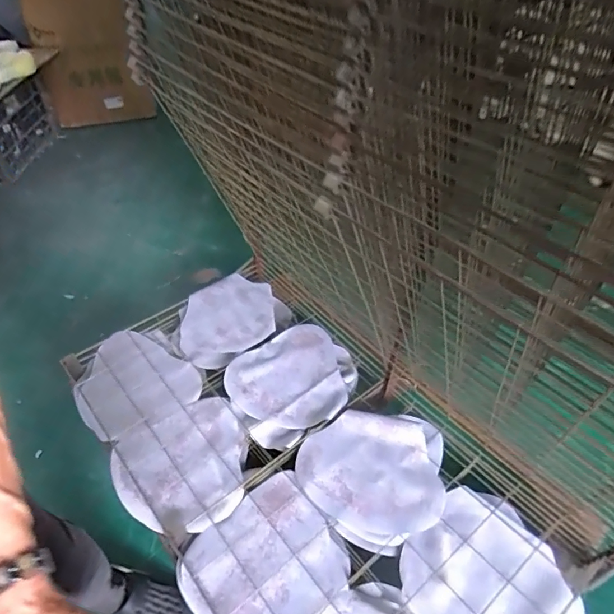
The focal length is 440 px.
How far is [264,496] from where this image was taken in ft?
3.34

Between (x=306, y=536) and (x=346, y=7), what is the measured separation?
3.112 feet

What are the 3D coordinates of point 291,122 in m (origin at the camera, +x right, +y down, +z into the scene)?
(-0.025, -0.288, 0.715)

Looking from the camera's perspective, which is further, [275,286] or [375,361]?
[275,286]

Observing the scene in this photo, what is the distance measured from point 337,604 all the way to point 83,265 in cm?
177.6

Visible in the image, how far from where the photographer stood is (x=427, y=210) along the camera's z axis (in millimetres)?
557

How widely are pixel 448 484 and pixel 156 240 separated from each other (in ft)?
5.36

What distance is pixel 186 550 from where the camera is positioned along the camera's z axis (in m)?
0.90

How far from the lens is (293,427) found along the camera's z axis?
43.85 inches

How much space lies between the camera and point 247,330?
1325 millimetres

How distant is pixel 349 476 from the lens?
1.03 m

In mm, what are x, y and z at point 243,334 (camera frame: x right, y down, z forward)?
(-192, 83, 1323)

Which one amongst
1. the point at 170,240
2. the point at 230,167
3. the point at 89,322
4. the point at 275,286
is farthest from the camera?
the point at 170,240

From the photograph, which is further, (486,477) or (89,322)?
(89,322)

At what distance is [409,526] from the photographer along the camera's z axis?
95.1 cm

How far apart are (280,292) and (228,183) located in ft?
1.53

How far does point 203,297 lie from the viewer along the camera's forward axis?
4.592ft

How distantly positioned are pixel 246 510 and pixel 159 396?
390mm

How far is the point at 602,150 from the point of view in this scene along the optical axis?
2.109 ft

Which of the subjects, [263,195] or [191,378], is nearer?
[263,195]

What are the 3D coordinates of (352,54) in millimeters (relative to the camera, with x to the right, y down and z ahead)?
(49, -277, 510)

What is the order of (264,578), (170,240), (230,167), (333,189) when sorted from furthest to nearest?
(170,240) → (230,167) → (264,578) → (333,189)

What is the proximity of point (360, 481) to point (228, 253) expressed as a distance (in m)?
1.24
